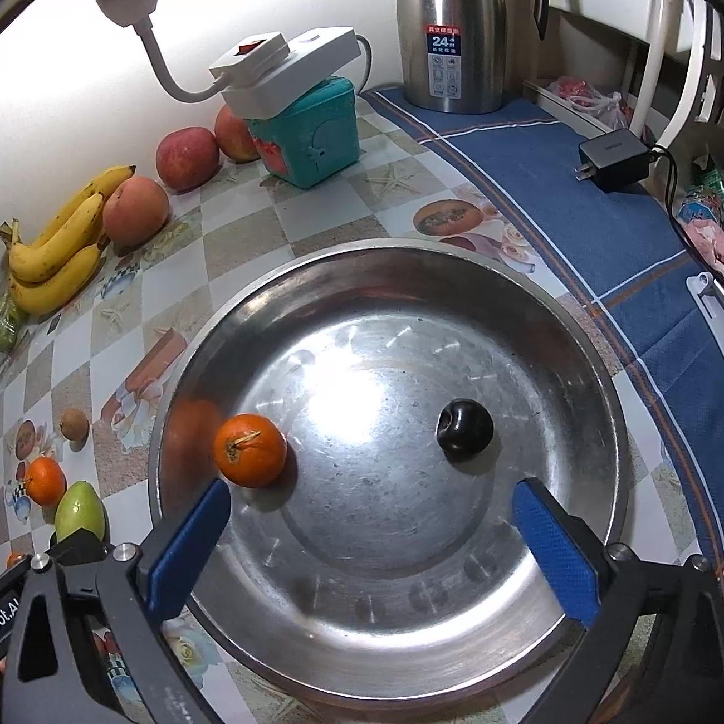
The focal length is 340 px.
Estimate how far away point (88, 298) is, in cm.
25.2
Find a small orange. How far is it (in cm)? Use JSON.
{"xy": [249, 450], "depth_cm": 14.8}
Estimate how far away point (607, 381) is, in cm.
13.4
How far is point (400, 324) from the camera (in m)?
0.193
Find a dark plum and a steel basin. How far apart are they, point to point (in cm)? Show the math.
Dark plum: at (464, 422), depth ≈ 14.8 cm
Steel basin: at (582, 357), depth ≈ 14.2 cm
Gap in the image plane ≈ 6.8 cm
Depth gap = 14.8 - 14.2 = 0.6 cm
Distance = sqrt(gap in the image plane^2 + depth gap^2) = sqrt(6.8^2 + 0.6^2) = 6.8 cm
